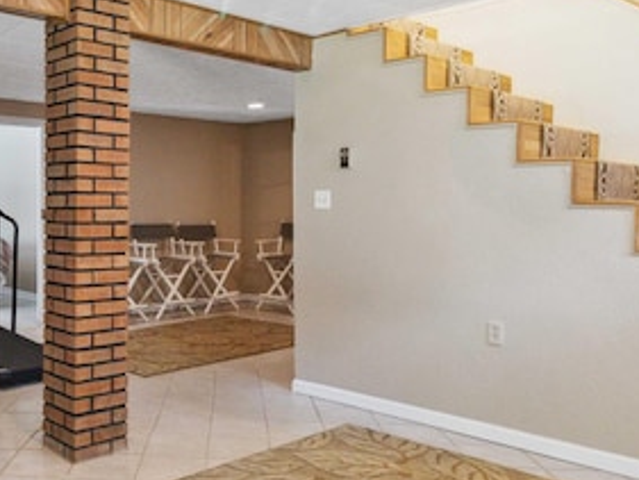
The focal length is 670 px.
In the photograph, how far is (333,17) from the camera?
12.1 feet

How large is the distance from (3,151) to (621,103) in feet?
23.4

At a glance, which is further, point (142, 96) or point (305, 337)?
point (142, 96)

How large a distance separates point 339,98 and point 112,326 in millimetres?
1989

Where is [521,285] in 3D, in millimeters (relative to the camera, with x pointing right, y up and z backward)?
(926, -223, -3552)

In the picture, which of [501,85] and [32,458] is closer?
[32,458]

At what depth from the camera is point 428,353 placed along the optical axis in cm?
381

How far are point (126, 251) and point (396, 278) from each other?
1.61 m

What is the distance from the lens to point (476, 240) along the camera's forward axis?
3.67m

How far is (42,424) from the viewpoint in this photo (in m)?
3.16

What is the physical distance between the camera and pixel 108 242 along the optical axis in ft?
9.41

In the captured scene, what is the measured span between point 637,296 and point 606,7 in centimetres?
166

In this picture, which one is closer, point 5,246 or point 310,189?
point 310,189

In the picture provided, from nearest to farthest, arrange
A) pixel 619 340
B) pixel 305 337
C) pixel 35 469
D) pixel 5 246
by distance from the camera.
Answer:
1. pixel 35 469
2. pixel 619 340
3. pixel 305 337
4. pixel 5 246

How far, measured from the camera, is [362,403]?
400 cm

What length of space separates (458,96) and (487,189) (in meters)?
0.50

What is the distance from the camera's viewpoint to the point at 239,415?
367 cm

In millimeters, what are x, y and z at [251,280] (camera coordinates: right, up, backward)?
(-866, -498, -8078)

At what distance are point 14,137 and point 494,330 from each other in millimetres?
6924

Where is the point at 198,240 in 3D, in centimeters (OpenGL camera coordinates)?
(-143, 0, -766)

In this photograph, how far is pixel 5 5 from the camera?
100 inches

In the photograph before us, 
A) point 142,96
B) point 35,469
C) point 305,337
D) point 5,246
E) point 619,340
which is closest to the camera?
point 35,469

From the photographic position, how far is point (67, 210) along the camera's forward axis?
9.12 feet
